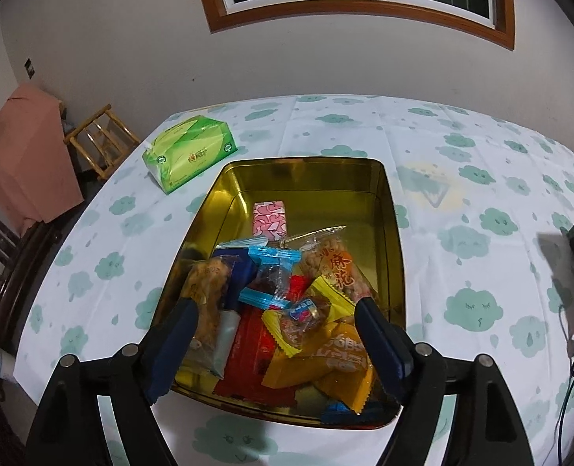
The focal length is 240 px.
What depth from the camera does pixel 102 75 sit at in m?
1.004

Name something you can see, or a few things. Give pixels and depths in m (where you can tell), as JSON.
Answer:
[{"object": "green tissue box", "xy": [189, 152], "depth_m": 0.321}, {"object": "pink packet", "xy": [270, 219], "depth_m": 0.233}, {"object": "wrapped snacks", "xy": [277, 283], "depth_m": 0.180}, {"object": "gold tin", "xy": [390, 221]}]

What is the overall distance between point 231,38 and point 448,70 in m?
1.060

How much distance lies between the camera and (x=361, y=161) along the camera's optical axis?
0.779 ft

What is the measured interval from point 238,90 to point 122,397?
4.358 feet

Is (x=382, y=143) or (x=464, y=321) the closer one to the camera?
(x=464, y=321)

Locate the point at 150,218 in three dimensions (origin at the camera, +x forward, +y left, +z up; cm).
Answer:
(30.6, 19.4, 2.2)

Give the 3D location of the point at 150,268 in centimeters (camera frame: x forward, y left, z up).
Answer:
(25.0, 16.0, -4.1)

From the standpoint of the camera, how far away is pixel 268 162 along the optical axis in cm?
26.1

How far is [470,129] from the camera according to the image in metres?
0.352

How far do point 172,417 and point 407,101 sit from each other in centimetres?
65.9

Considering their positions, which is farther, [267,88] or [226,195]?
[267,88]

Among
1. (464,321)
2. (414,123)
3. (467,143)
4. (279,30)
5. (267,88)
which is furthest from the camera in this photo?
(267,88)

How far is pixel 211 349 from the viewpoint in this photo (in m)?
0.149

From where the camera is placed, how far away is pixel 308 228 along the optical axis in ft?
0.832

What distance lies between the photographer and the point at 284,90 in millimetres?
1063

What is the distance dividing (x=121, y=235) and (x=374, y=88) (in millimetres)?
1171

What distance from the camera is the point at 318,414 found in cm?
13.8
